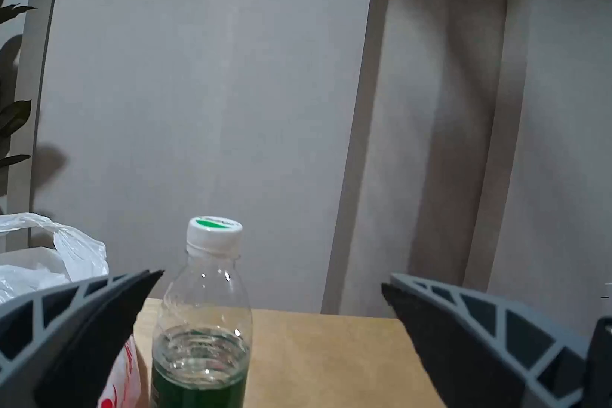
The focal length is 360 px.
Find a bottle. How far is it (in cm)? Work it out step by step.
Pixel: (202, 330)
Edges: (152, 352), (248, 363)
Size in the image = √((248 − 152)² + (363 − 352)²) = 97 px
Physical size ≈ 5.7 cm
Depth = focal length × physical size ÷ size in the image = 360 × 5.7 ÷ 97 = 21.2 cm
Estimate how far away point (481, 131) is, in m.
1.732
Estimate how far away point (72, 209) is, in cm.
153.2
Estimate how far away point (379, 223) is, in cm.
171.3
